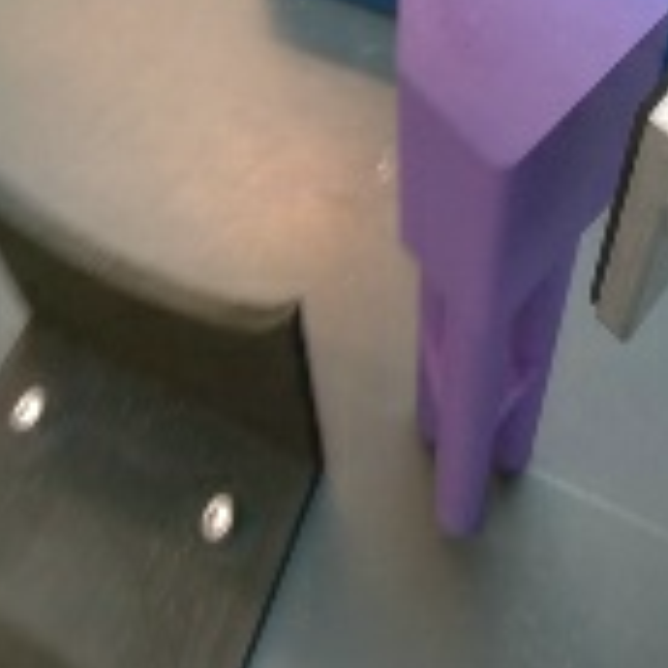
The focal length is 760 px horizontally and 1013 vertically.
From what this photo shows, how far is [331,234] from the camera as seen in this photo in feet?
1.01

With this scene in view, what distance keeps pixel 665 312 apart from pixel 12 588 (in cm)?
23.8

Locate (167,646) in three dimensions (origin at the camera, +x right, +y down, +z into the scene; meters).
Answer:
(-0.050, 0.071, 0.242)

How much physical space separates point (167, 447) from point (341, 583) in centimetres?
6.9

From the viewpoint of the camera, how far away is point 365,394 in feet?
0.91

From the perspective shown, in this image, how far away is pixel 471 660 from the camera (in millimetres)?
238

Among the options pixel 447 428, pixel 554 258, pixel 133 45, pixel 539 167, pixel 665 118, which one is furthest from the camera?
pixel 133 45

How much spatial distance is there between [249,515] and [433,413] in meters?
0.07

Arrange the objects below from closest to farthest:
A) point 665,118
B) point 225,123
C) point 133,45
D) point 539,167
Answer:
point 665,118 → point 539,167 → point 225,123 → point 133,45

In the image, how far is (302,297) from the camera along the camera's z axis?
297 millimetres

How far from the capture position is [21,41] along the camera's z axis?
0.37 meters

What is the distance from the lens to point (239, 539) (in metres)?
0.25

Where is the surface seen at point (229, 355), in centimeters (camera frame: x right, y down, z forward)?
(-3.1, 0.5, 23.2)

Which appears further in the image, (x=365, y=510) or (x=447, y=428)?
(x=365, y=510)

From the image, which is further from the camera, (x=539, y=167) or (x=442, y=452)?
(x=442, y=452)

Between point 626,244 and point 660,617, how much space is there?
0.483ft

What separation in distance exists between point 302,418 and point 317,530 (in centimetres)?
3.5

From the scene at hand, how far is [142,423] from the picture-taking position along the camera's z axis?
273 mm

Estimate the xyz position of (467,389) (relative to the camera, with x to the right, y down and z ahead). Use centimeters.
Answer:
(3.2, 1.0, 18.1)

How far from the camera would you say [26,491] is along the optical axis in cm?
26.7

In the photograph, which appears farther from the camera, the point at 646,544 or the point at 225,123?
the point at 225,123

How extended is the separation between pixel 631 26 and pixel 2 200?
192 mm

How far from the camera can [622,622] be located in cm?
23.8
